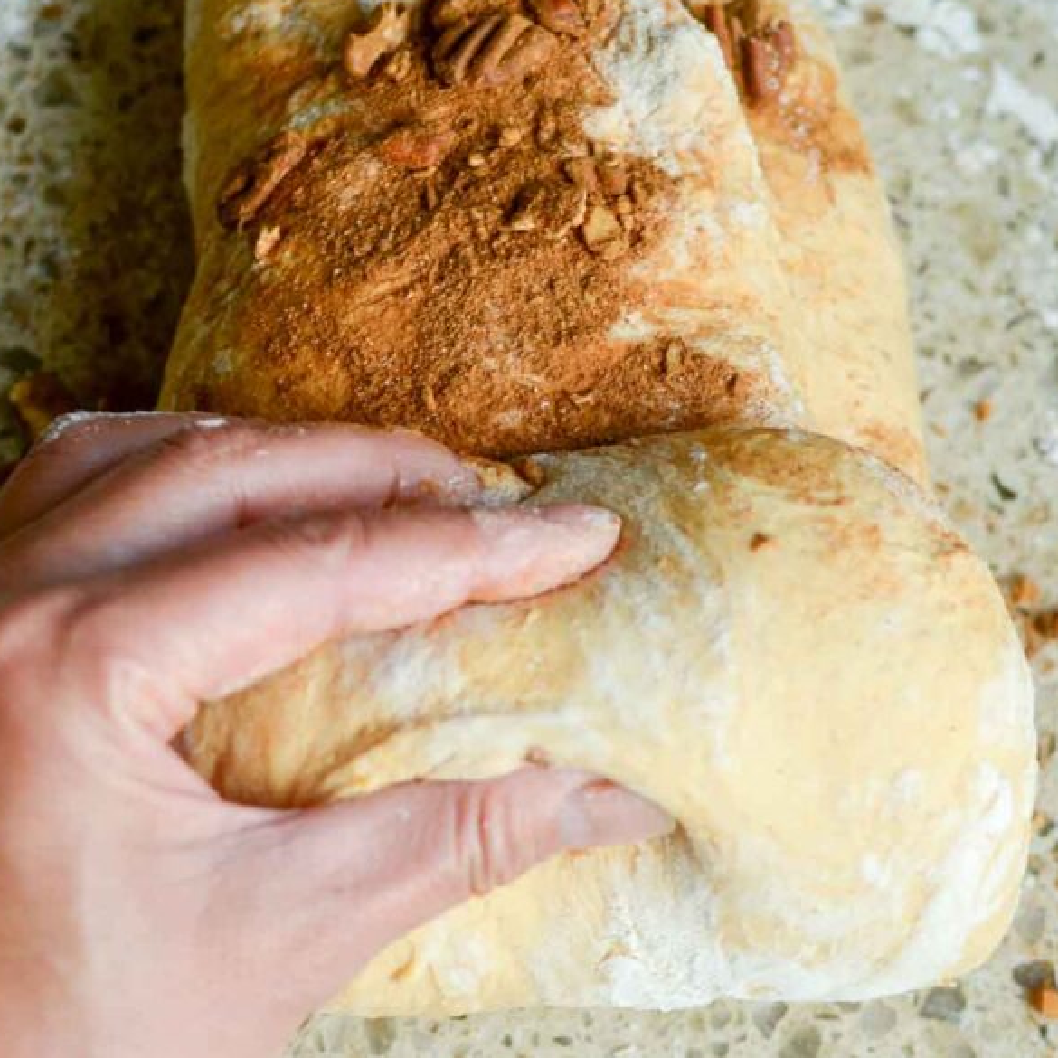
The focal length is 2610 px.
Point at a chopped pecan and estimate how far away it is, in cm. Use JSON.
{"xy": [491, 51], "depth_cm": 45.4}
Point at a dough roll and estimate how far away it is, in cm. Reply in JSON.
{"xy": [637, 378], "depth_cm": 44.2}
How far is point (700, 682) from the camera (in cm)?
40.5
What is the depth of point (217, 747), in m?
0.401
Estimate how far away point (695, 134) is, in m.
0.459
